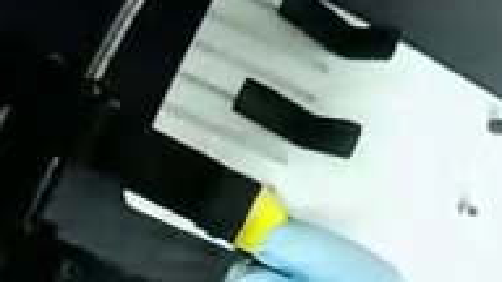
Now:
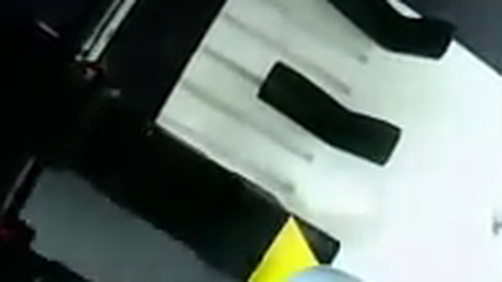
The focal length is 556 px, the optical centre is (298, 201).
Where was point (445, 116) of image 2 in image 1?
[402, 110]
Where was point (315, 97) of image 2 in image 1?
[283, 106]
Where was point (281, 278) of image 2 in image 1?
[258, 236]
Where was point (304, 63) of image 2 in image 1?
[271, 78]
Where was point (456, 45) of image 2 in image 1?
[404, 47]
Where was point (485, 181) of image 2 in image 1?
[445, 165]
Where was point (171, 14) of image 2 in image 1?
[149, 45]
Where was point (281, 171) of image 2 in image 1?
[260, 172]
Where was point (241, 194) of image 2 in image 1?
[221, 172]
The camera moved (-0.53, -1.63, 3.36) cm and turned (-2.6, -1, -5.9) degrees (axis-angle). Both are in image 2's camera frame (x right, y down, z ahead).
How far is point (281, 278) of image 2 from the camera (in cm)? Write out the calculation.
In image 1: (258, 236)
Lens distortion: small
With the camera's turn undone = (258, 236) rotated by (2.6, 1, 5.9) degrees = (266, 207)
Shift in y = 207 − 278 = -71 px
Pixels from centre = 207 − 201 = 6 px
Depth = (focal length × move down − pixels from centre × move ahead) ÷ shift = (556 × (-1.63) − 6 × 3.36) ÷ (-71) = (-906.28 − 20.16) ÷ (-71) = -926.44 ÷ (-71) = 13.0 cm
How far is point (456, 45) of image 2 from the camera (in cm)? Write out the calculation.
In image 1: (404, 47)
Lens distortion: too large to triangulate
Depth by eye ≈ 29.7 cm
